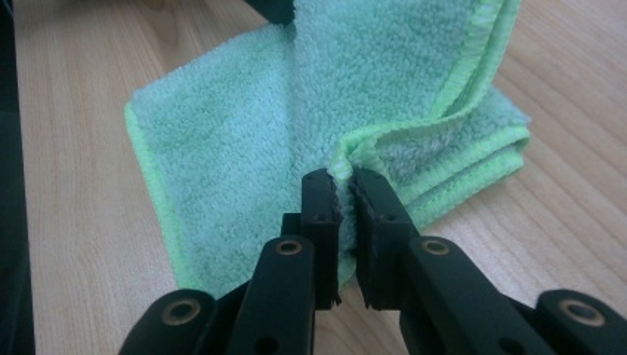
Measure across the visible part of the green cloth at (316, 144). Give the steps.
Actual size ≈ 14.5 cm
Edges: (137, 154), (528, 134)
Size in pixels = √((528 - 137)² + (154 - 134)²) = 392 px
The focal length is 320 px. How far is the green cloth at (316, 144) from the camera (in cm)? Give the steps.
Distance = focal length · actual size / size in pixels = 320 · 14.5 / 392 = 11.8 cm
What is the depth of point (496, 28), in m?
0.097
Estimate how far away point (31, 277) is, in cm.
13.9
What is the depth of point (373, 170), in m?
0.096
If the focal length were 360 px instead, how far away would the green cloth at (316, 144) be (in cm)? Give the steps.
Distance = focal length · actual size / size in pixels = 360 · 14.5 / 392 = 13.3 cm
